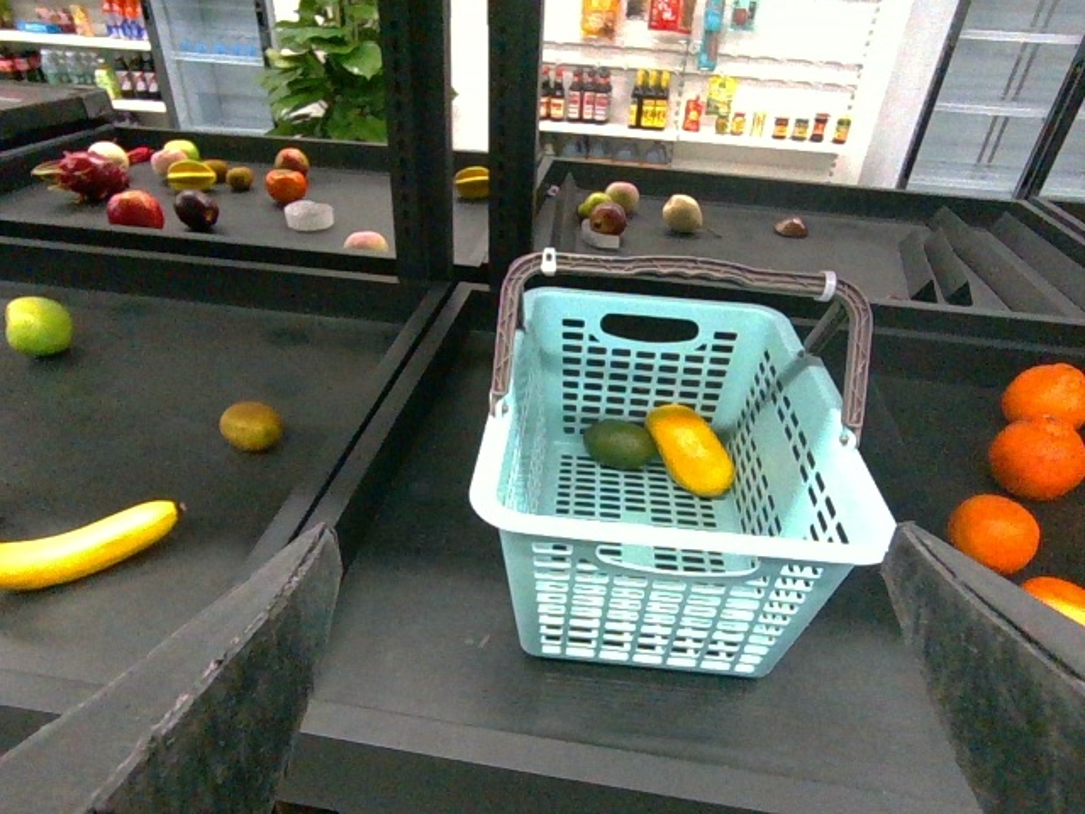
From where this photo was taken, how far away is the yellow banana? Roughly 24.0 in from the viewpoint.
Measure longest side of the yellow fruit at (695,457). Looks like 4.7 in.
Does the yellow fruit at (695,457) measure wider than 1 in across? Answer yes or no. Yes
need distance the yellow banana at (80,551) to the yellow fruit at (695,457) Best guess: 23.8 in.
